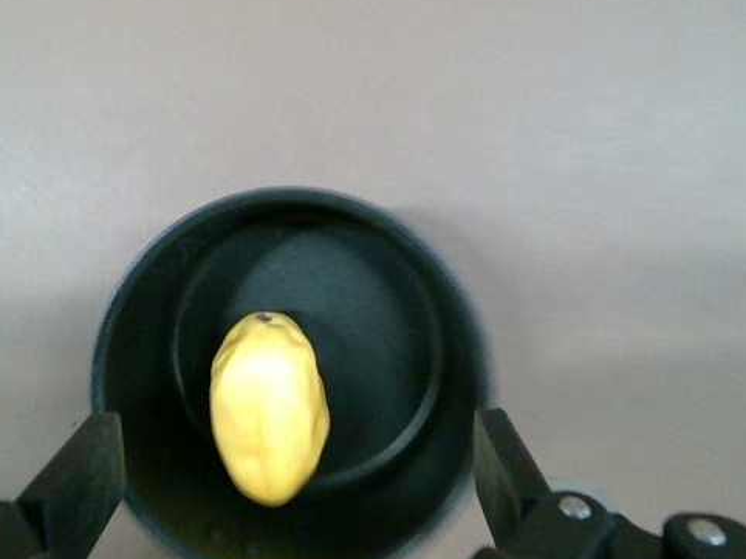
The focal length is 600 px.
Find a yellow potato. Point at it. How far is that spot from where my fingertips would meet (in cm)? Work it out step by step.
Where the fingertips would meet: pixel (298, 420), depth ≈ 16.4 cm
Yellow potato: pixel (270, 417), depth ≈ 27.0 cm
Forward = object depth - fingertip depth = 27.0 - 16.4 = 10.6 cm
Right of the fingertips ≈ -2.0 cm
Down from the fingertips ≈ 3.7 cm
Distance = √(forward² + right² + down²) = √(10.6² + (-2.0)² + 3.7²) = 11.4 cm
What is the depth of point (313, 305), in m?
0.344
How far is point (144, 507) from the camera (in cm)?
26.4
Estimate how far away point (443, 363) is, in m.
0.336
